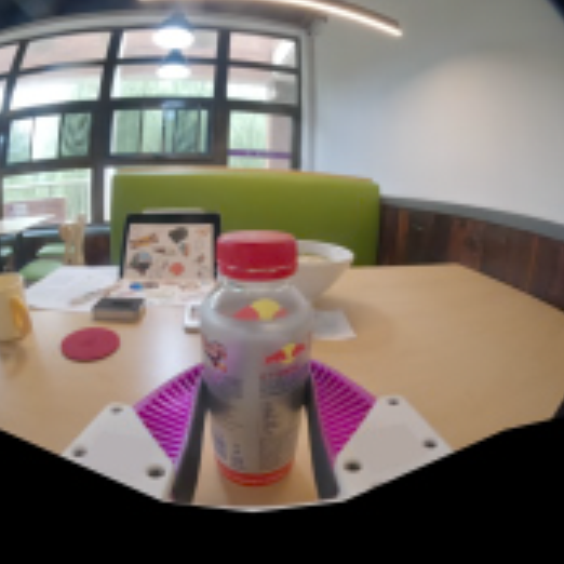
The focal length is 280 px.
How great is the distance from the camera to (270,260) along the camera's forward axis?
0.342ft

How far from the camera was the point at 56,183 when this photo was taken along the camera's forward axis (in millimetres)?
2229

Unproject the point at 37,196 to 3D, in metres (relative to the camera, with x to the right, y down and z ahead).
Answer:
(-2.731, -0.898, 2.159)

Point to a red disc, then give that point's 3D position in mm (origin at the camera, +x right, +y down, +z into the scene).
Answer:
[92,345], at (-254, 93, 316)

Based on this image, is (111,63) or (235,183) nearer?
(235,183)

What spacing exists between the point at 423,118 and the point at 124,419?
5.610ft

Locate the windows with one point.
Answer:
[85,121]

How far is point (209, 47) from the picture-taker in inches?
89.89

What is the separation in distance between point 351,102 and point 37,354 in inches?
95.61

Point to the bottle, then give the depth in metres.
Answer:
(254, 374), 0.106 metres

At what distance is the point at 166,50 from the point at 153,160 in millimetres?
1363

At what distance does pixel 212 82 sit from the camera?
2488 millimetres

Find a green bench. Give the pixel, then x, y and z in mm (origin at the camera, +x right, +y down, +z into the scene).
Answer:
(296, 209), at (72, -340, 1301)

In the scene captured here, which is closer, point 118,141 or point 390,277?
point 390,277

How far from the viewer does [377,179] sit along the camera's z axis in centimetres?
175.5

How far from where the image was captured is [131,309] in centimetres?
40.7

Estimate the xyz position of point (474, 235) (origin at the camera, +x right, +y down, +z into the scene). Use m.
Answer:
(0.701, -0.146, 0.830)

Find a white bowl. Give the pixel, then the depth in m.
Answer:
(316, 273), 0.443 m

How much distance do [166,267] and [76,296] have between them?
226 mm

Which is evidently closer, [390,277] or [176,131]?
[390,277]

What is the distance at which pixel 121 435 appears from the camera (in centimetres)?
7.1

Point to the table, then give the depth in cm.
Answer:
(442, 332), 40.8 cm

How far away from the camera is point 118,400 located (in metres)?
0.238
